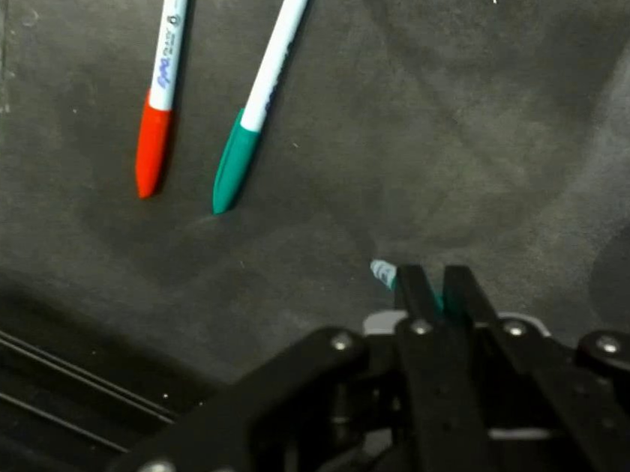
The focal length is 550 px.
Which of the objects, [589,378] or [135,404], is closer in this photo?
[589,378]

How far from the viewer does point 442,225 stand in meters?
0.28

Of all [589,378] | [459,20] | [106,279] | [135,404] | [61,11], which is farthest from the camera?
[106,279]

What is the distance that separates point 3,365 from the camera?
291mm

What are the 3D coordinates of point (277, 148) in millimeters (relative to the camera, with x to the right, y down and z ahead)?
(-19, -44, 280)

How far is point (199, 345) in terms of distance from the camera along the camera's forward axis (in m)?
0.34

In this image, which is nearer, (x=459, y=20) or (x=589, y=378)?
(x=589, y=378)

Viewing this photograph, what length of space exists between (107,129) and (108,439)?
157mm

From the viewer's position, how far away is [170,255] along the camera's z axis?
1.049 ft

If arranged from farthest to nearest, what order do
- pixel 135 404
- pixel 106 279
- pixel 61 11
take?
pixel 106 279
pixel 135 404
pixel 61 11

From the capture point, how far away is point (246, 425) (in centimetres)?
9.3

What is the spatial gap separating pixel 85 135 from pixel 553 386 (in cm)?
26.9

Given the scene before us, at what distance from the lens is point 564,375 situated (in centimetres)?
9.9

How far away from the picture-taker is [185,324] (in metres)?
0.34

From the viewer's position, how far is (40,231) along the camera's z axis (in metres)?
0.33

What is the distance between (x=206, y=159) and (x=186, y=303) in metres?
0.09

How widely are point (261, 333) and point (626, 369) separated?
24.7 cm

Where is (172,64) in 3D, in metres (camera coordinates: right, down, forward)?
(-0.066, -0.080, 0.262)

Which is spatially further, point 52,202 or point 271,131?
point 52,202

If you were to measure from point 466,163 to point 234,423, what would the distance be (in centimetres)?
20.7

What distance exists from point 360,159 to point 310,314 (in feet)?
0.33

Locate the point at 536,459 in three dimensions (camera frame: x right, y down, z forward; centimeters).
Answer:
(3.6, 3.6, 8.7)

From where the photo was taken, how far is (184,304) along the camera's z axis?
0.33 metres
